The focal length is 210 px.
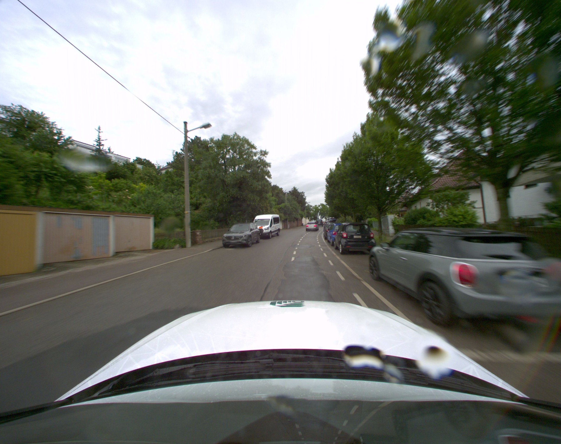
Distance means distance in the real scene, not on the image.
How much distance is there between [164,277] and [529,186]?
59.6 feet

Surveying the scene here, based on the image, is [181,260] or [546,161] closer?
[546,161]

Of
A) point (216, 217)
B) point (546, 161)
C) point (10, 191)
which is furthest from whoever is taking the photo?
point (216, 217)

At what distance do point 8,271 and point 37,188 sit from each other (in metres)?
13.8

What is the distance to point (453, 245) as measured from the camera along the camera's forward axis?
3257mm

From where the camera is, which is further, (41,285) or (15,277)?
(15,277)

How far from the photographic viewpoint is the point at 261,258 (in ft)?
30.6

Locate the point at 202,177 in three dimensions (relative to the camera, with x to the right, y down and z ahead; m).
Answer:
(-9.08, -4.73, 23.31)

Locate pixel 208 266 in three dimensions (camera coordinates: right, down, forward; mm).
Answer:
(-2823, 1690, 7843)

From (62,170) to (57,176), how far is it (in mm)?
1002

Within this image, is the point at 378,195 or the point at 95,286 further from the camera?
the point at 378,195

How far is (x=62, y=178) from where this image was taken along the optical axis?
17695mm

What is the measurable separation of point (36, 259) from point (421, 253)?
40.0 feet

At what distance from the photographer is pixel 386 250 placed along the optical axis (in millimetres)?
5046

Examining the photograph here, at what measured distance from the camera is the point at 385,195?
11002mm

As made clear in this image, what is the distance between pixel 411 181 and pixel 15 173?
2143 cm

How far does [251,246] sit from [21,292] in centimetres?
1012

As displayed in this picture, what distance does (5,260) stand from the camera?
7.05 m

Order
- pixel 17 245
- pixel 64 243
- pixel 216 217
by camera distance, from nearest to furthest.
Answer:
pixel 17 245
pixel 64 243
pixel 216 217

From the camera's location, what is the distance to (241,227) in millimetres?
16126

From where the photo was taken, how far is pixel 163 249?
13.9 metres

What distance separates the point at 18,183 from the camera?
1164 cm

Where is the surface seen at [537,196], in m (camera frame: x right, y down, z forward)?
(13.30, -1.27, 11.04)
